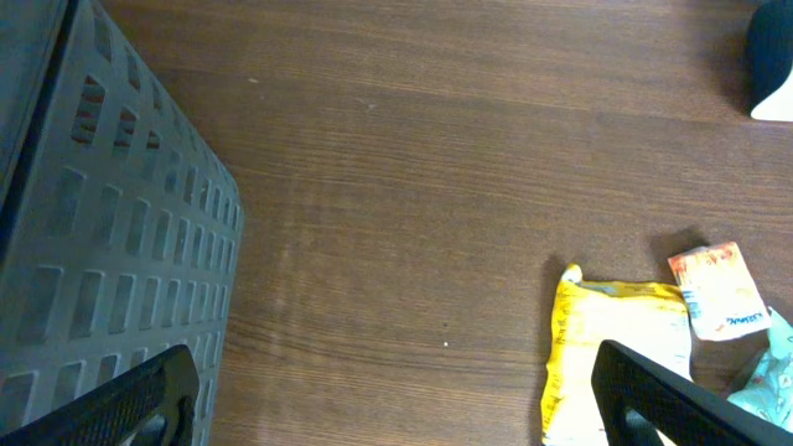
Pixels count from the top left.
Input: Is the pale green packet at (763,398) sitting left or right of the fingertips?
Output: Right
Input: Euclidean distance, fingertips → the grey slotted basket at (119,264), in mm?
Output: 163 mm
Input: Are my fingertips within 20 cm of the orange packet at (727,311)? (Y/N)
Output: N
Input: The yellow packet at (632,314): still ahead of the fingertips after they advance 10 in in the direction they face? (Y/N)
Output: N
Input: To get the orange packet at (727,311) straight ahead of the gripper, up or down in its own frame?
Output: Down
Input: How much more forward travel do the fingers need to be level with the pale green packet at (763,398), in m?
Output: 0.159 m
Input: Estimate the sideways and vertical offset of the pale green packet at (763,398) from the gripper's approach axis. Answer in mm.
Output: Right: 298 mm and down: 198 mm
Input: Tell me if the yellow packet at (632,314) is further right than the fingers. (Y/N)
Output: Y
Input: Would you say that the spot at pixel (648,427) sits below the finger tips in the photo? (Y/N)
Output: Y
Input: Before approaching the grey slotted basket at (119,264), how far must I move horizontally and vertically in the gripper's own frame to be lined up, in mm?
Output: Left: 132 mm and down: 29 mm
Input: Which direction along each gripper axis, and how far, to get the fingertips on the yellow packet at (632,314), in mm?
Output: Right: 201 mm, down: 148 mm and forward: 203 mm
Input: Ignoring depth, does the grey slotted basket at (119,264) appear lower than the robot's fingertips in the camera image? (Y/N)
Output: N
